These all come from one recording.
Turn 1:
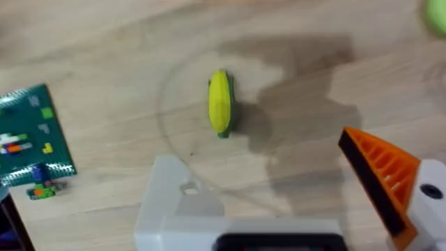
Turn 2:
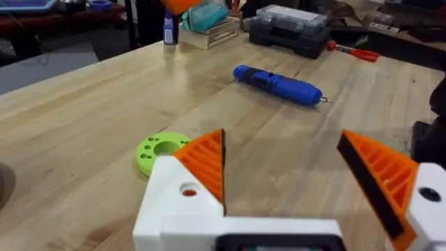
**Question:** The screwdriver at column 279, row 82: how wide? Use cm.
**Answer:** around 4.7 cm

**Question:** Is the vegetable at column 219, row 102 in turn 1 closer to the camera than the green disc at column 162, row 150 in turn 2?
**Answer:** yes

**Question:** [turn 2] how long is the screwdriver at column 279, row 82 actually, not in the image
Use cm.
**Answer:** around 22.3 cm

